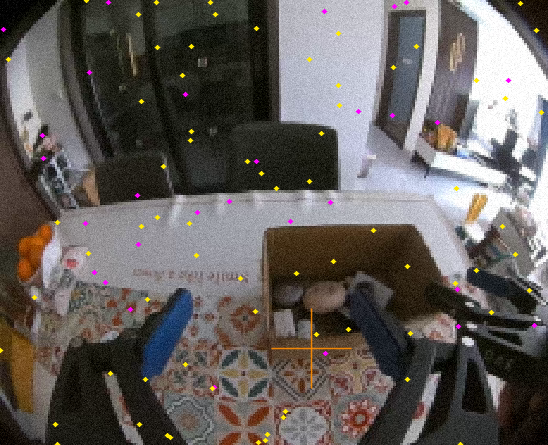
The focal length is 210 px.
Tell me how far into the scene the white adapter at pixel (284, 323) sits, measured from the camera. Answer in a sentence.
The white adapter at pixel (284, 323) has a depth from the camera of 276mm.
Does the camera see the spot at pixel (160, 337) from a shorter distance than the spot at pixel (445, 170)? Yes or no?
yes
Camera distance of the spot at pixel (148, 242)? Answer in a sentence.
The picture puts the spot at pixel (148, 242) at a depth of 444mm.
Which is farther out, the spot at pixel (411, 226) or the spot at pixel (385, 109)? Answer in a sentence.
Measured from the camera, the farther of the spot at pixel (411, 226) and the spot at pixel (385, 109) is the spot at pixel (385, 109).
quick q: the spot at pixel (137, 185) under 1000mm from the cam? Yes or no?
yes
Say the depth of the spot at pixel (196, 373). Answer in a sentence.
Relative to the camera, the spot at pixel (196, 373) sits at a depth of 267mm.
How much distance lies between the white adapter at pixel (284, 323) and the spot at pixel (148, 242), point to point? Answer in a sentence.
The Euclidean distance from the white adapter at pixel (284, 323) to the spot at pixel (148, 242) measures 370mm.
